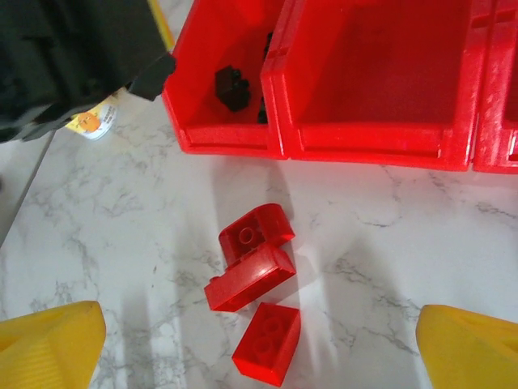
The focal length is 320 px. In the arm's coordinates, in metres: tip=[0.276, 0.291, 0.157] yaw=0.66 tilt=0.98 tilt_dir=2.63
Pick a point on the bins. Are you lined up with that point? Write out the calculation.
Bins: pixel (372, 146)
Where the gripper would land if lowered straight down: (373, 335)
Error right in the image: about 0.025 m
Error up in the image: about 0.112 m
Image right, in the arm's axes = (cos(yaw), sin(yaw)) = (cos(0.66), sin(0.66)) = (0.790, 0.613)
Image up, in the arm's axes = (-sin(yaw), cos(yaw)) = (-0.613, 0.790)
Move = error right * image right + error up * image up = 0.025 * (0.790, 0.613) + 0.112 * (-0.613, 0.790) = (-0.049, 0.104) m
Goal = tip + move = (0.276, 0.291) + (-0.049, 0.104) = (0.227, 0.395) m
Distance to move = sqrt((-0.049)^2 + 0.104^2) = 0.115 m
Lined up (within 0.02 m)? 0.115 >= 0.02, so no
